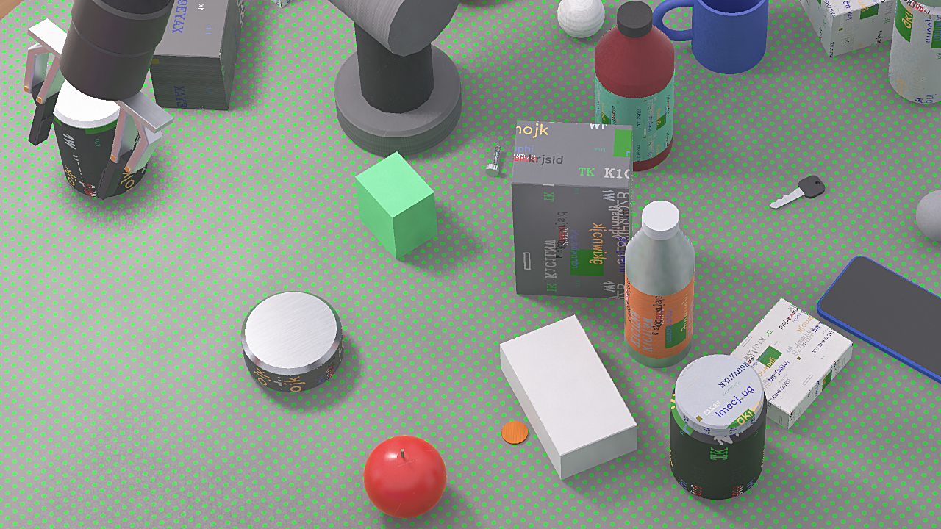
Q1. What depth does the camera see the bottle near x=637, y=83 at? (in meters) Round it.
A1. 2.7 m

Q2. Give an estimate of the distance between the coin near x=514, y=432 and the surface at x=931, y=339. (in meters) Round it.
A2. 0.4 m

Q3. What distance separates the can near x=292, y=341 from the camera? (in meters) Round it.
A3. 2.7 m

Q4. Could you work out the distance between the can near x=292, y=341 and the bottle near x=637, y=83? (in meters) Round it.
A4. 0.4 m

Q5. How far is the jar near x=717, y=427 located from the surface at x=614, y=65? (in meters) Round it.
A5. 0.4 m

